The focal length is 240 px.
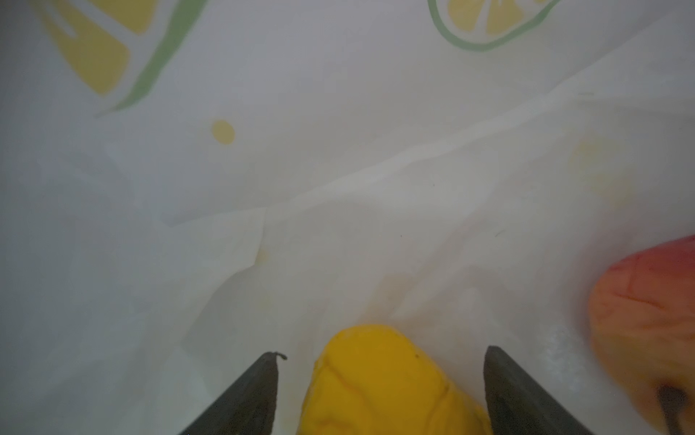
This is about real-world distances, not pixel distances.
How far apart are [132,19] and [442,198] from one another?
0.840ft

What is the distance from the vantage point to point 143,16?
181mm

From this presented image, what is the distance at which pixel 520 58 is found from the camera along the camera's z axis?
132mm

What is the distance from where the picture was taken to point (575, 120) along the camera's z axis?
122mm

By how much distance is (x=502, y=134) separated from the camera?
0.422 ft

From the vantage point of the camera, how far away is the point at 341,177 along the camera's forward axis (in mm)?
142

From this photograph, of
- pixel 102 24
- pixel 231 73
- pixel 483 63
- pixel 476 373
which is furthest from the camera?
pixel 102 24

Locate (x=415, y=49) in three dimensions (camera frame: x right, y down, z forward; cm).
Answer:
(3.3, -9.3, 14.2)

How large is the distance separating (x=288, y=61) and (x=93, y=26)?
0.174 meters

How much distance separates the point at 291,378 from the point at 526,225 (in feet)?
0.460

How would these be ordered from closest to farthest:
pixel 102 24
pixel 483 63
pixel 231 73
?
1. pixel 483 63
2. pixel 231 73
3. pixel 102 24

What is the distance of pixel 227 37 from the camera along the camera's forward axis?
16.2 centimetres

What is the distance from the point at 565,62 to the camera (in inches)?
5.00

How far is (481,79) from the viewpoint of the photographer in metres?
0.134

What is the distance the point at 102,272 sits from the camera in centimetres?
16.4

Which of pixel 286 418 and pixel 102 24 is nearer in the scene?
pixel 286 418

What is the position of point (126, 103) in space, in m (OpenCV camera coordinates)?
(-0.168, -0.079, 0.176)

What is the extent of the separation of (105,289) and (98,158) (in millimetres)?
88

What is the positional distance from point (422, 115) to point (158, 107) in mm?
181

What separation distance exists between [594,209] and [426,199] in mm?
76

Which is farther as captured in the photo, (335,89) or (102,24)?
(102,24)

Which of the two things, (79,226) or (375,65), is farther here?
(79,226)

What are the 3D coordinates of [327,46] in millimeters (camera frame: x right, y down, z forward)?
(-19, -100, 149)
